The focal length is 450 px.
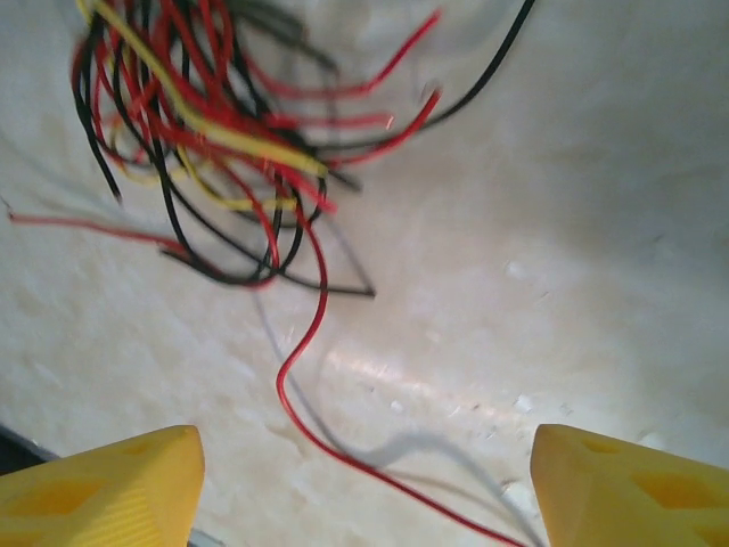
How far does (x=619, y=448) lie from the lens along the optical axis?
3.07 inches

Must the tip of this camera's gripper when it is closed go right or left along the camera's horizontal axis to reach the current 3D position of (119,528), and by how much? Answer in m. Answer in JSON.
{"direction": "left", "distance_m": 0.036}

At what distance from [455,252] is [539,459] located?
0.342ft

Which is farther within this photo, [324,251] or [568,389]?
[324,251]

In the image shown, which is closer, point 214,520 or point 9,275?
point 214,520

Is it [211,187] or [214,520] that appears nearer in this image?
[211,187]

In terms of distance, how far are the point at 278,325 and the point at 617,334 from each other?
0.482 ft

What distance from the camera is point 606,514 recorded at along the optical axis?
68 mm

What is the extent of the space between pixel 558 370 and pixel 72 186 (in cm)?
27.4

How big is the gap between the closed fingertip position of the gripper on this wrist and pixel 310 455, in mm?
144

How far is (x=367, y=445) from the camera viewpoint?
0.21m

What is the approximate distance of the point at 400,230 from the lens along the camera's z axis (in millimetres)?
191

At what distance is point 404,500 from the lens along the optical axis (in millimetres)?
209

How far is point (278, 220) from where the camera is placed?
0.20m

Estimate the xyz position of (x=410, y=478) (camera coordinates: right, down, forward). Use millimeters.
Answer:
(21, 92, 206)

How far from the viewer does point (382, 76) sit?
18.3 centimetres

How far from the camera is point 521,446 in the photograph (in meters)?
0.19

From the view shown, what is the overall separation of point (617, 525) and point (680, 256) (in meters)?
0.12

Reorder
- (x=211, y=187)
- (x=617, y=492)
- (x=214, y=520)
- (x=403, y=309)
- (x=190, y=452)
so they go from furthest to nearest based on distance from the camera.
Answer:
(x=214, y=520), (x=211, y=187), (x=403, y=309), (x=190, y=452), (x=617, y=492)

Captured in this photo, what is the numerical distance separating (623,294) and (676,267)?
0.02m

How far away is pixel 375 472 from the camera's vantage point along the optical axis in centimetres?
21.2

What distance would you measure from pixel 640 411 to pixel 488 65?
0.470 feet

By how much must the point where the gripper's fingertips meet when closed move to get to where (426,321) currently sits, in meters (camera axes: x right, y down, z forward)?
(0.026, -0.017, 0.099)

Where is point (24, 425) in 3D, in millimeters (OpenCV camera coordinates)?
(-235, 102, 306)

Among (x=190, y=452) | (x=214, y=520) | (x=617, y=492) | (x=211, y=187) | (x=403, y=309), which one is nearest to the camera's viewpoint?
(x=617, y=492)

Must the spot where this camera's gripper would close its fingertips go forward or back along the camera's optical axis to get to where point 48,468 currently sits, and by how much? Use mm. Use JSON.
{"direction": "back", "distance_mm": 22}

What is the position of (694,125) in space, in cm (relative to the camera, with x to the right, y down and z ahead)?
(11.1, -5.1, 14.9)
